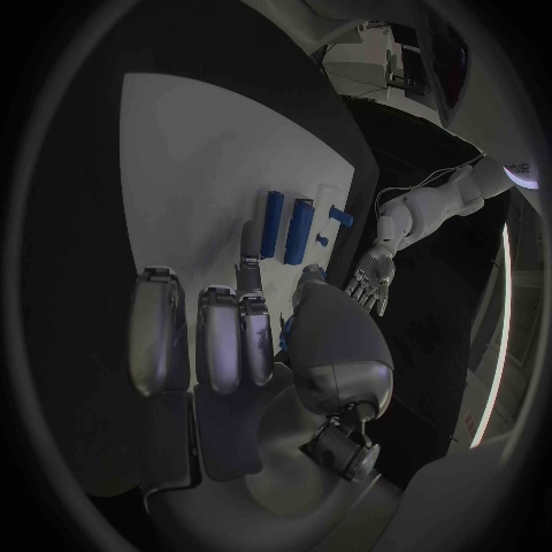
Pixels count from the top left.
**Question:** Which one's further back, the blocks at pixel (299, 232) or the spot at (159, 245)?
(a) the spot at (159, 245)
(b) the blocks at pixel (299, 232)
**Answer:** b

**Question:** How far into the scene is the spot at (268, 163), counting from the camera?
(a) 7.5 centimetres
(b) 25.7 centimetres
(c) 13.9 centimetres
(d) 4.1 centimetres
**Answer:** c

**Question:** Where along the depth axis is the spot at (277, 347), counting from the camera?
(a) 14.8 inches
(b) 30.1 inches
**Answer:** a

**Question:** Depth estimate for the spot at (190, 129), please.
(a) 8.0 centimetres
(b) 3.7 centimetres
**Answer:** a

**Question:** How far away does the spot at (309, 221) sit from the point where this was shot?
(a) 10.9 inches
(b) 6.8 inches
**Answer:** b

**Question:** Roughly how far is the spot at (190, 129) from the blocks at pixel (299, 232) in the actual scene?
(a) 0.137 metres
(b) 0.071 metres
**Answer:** a

